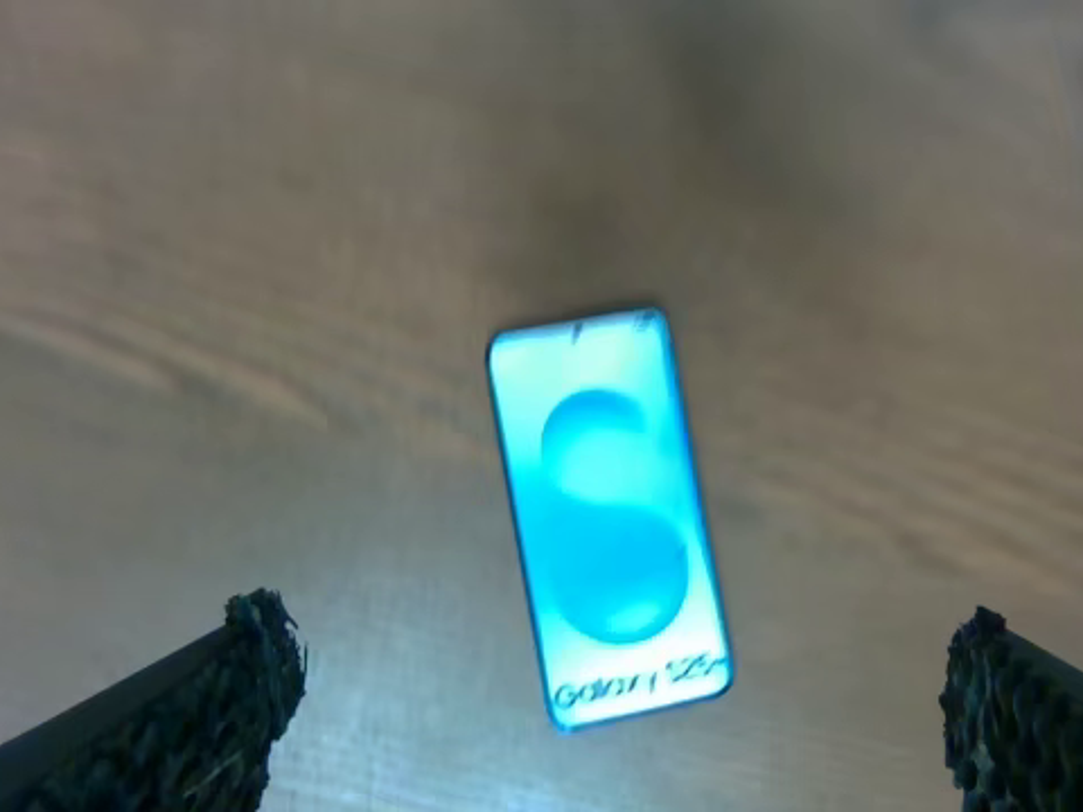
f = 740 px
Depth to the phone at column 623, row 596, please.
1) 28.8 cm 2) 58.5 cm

1

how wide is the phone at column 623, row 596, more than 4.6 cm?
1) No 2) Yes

2

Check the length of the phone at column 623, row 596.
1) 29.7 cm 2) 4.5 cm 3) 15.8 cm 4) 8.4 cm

3

